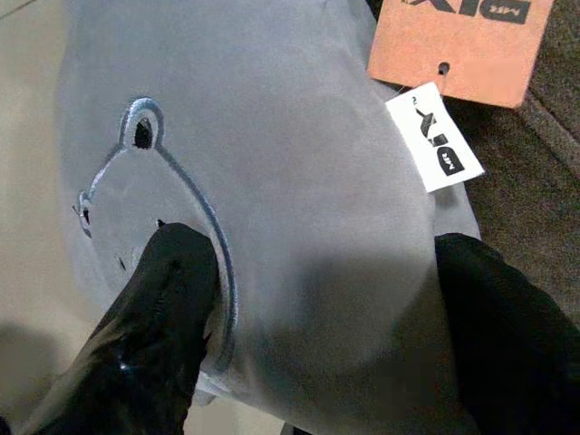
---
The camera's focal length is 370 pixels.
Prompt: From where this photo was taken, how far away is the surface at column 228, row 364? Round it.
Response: 9 centimetres.

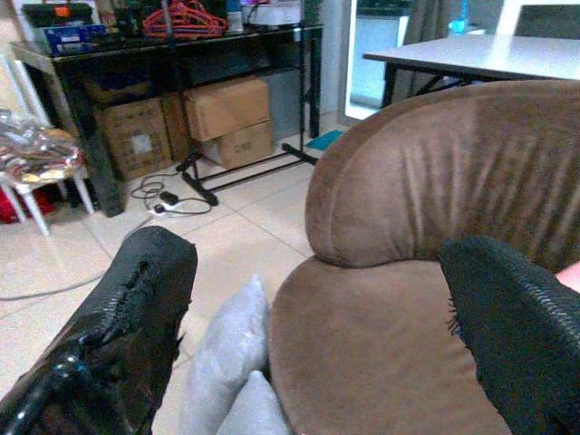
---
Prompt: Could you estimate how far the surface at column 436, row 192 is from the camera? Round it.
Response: 74 centimetres.

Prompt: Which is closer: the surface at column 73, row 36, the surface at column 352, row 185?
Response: The surface at column 352, row 185.

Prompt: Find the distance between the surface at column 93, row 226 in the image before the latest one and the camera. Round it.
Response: 13 centimetres.

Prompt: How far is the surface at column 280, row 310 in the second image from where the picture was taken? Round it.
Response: 71 centimetres.

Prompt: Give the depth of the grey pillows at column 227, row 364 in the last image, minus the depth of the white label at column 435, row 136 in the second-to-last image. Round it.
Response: 54 centimetres.

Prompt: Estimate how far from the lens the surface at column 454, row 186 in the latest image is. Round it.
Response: 73 centimetres.

